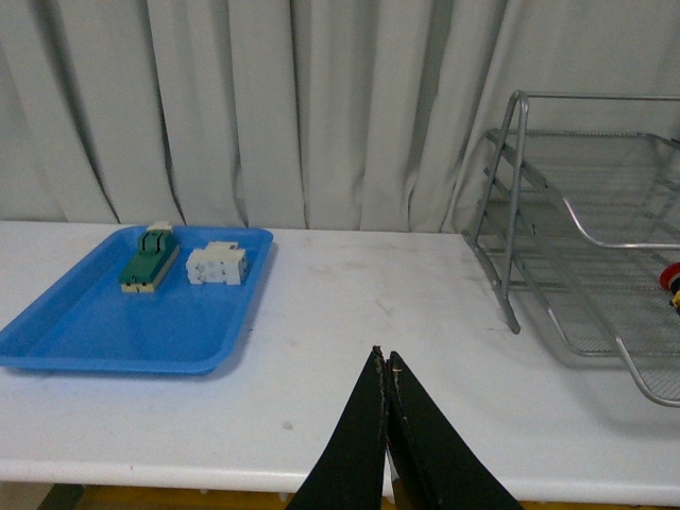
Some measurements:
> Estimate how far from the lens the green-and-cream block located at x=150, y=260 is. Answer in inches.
25.2 inches
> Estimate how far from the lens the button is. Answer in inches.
17.4 inches
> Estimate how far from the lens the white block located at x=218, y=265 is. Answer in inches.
24.2 inches
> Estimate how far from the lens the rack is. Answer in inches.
20.9 inches
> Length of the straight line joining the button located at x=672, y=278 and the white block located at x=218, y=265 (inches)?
21.8 inches
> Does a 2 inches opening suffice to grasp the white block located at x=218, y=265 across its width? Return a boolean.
false
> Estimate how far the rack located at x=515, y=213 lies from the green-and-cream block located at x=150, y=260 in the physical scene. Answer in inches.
20.6 inches
